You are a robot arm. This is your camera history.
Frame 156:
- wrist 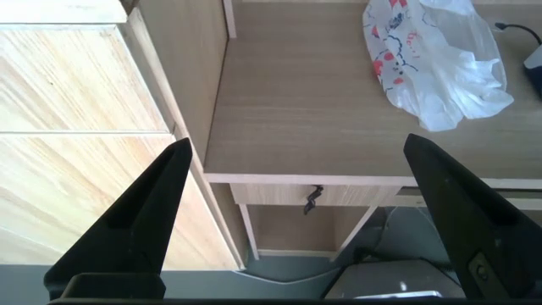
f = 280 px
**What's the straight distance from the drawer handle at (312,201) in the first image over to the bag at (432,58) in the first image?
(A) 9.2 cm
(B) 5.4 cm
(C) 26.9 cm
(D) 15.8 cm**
C

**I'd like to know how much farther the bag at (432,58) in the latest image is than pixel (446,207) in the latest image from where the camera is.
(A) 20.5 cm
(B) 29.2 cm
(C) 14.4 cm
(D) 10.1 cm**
B

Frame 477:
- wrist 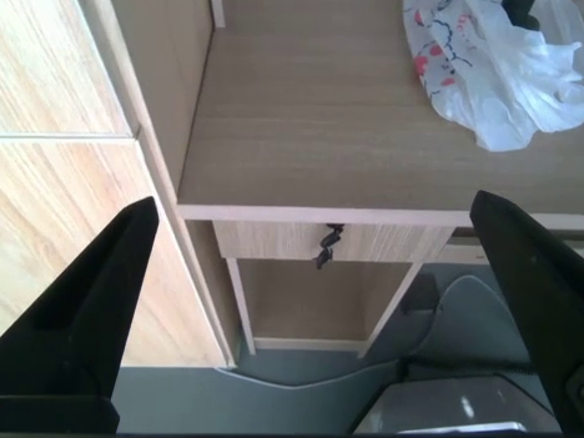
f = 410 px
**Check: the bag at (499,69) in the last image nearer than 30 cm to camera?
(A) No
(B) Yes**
A

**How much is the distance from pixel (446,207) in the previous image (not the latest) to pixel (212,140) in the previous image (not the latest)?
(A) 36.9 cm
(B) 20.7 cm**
A

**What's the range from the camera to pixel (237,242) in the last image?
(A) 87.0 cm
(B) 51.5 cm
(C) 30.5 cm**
B

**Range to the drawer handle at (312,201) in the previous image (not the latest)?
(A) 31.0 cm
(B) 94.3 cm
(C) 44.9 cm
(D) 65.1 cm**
C

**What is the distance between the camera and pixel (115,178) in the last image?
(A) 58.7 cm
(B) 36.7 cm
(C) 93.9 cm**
B

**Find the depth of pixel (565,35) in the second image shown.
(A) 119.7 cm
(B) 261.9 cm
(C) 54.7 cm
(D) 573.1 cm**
C

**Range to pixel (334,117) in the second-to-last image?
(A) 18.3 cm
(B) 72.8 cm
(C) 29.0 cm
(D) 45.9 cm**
D

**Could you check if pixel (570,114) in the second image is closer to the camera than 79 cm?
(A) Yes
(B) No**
A

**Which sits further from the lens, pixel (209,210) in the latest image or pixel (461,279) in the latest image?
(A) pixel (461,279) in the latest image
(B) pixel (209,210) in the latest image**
A

